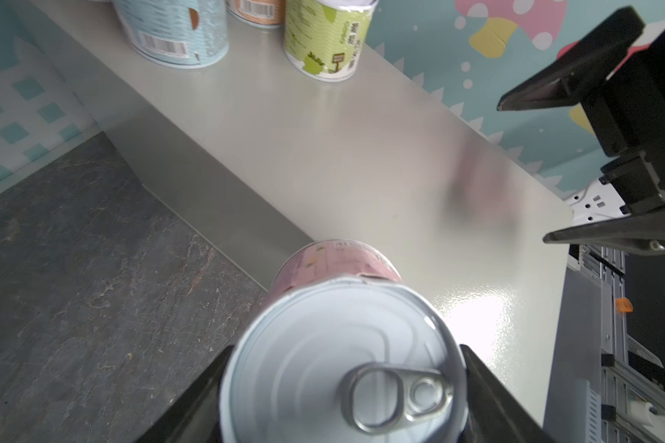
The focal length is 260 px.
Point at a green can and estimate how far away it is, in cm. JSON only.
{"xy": [327, 19], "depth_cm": 19.8}
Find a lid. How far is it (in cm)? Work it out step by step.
Pixel: (345, 375)
Endpoints: (228, 364), (464, 364)
Span in the image = 464 - 228 = 236 px
Physical span: about 7.0 cm
Depth = focal length * physical span / span in the image = 260 * 7.0 / 236 = 7.7 cm
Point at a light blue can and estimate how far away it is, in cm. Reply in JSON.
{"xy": [174, 26], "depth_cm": 17.7}
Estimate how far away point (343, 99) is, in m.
0.241
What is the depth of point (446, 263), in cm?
20.3
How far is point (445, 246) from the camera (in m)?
0.208
